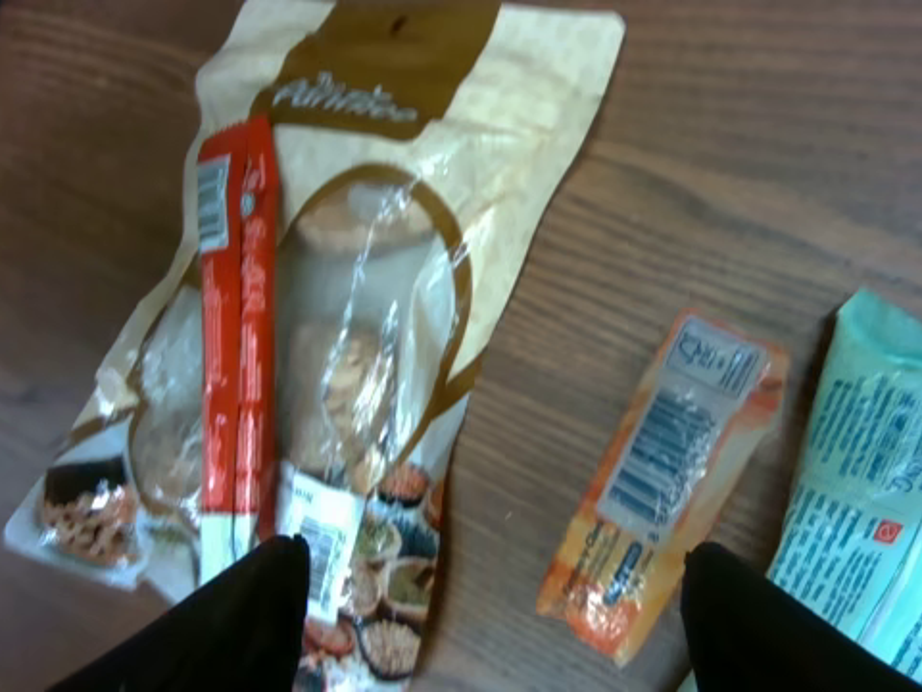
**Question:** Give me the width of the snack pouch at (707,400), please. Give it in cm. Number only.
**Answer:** 3

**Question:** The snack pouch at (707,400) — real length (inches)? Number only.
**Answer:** 4

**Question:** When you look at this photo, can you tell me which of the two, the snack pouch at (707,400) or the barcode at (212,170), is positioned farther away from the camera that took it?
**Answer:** barcode

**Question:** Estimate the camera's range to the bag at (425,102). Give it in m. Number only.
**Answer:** 0.20

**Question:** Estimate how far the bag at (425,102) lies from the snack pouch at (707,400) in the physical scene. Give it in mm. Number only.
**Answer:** 125

